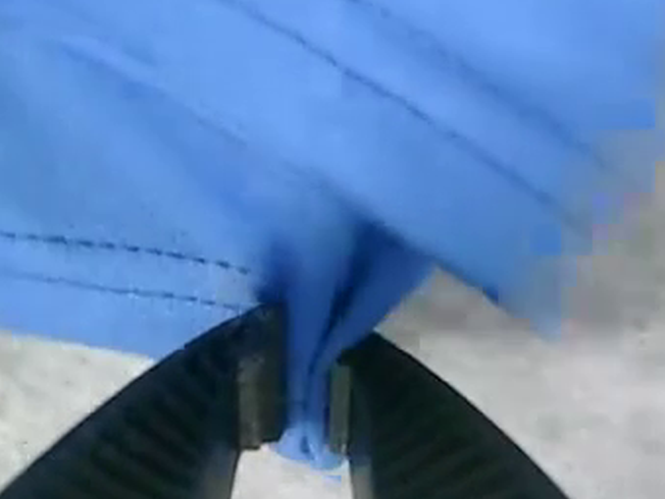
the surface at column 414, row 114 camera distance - 105 millimetres.
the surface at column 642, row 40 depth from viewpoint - 95 millimetres.
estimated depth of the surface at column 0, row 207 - 120 millimetres.
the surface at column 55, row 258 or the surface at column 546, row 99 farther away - The surface at column 55, row 258.
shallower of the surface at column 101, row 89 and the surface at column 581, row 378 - The surface at column 101, row 89.
